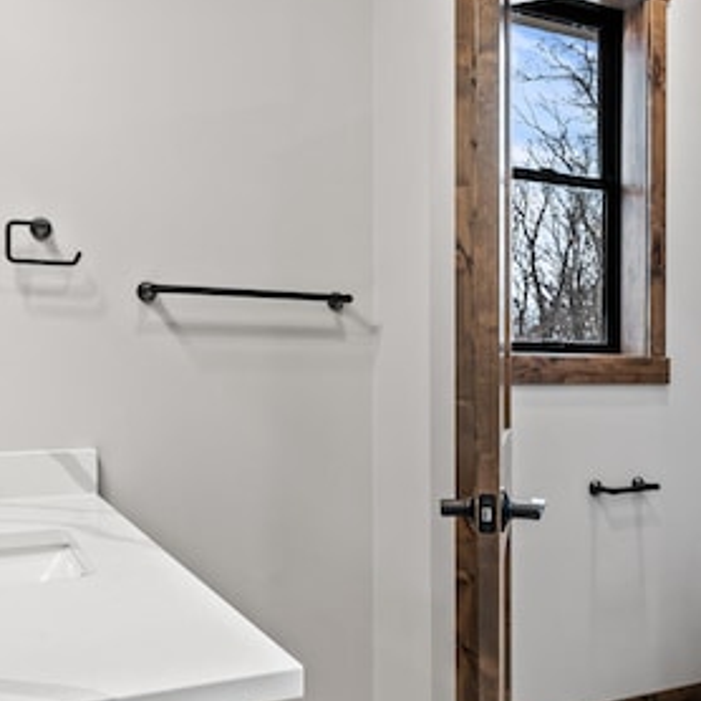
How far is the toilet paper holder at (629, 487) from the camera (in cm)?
263.0
